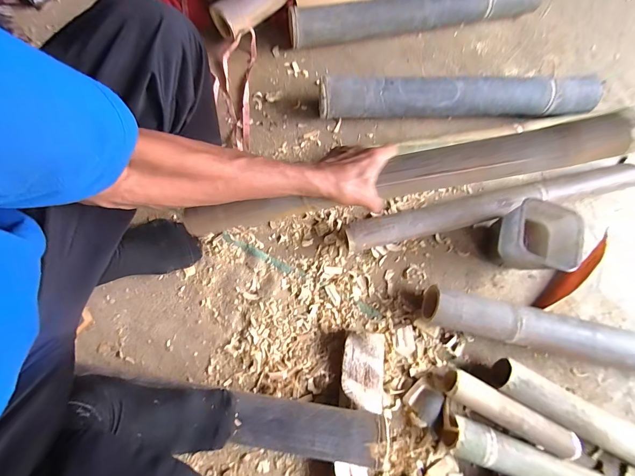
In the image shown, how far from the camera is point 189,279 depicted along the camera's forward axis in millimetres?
598

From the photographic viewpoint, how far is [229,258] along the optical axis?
612mm

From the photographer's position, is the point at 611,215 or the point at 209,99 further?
the point at 611,215

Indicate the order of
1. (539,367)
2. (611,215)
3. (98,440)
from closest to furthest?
(98,440), (539,367), (611,215)

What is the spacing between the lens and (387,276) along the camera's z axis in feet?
2.060

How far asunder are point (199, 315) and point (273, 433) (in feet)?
0.814

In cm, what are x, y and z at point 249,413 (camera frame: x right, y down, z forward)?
(-10.1, 26.2, 46.7)

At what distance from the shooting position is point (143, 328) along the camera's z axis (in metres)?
0.572

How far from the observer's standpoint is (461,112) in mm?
669

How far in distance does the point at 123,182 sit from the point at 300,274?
1.206ft

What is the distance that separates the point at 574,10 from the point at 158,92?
997mm

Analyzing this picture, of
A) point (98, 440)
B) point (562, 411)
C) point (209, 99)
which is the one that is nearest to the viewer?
point (98, 440)

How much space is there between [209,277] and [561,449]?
2.243 ft

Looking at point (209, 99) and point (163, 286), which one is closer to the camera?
point (209, 99)

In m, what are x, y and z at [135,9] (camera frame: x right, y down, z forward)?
(-0.177, -0.222, 0.304)

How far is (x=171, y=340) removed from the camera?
57.2cm

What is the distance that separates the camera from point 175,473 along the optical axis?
296mm

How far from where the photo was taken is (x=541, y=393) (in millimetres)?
537

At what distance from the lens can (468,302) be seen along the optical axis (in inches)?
21.90

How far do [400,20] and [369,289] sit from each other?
58.1 cm

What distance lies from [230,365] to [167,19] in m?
0.516

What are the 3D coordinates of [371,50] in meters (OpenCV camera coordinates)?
(0.124, -0.428, 0.716)

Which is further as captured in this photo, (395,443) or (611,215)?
(611,215)
